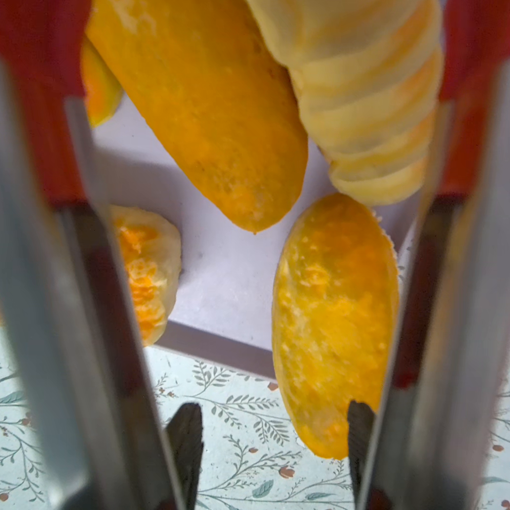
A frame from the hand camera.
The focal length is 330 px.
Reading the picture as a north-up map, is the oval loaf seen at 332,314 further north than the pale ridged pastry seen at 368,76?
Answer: no
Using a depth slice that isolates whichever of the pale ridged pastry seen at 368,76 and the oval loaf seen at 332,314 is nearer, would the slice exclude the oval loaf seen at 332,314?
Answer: yes
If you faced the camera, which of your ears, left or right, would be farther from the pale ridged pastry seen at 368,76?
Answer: right
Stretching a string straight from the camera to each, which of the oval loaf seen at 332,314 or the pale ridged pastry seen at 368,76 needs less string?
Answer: the pale ridged pastry
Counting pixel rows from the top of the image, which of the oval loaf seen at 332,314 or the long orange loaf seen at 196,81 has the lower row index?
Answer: the long orange loaf
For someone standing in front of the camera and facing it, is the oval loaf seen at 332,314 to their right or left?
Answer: left
